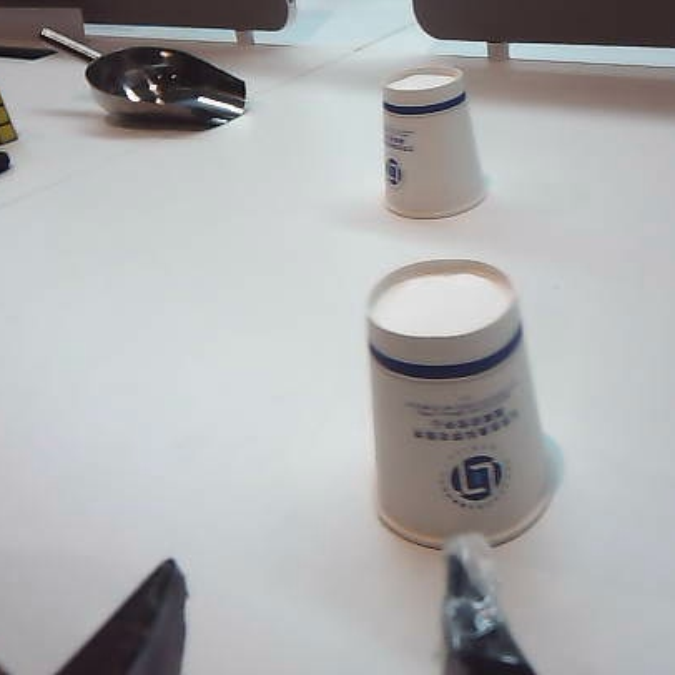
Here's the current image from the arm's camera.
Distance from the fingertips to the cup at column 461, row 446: 16.9 centimeters.
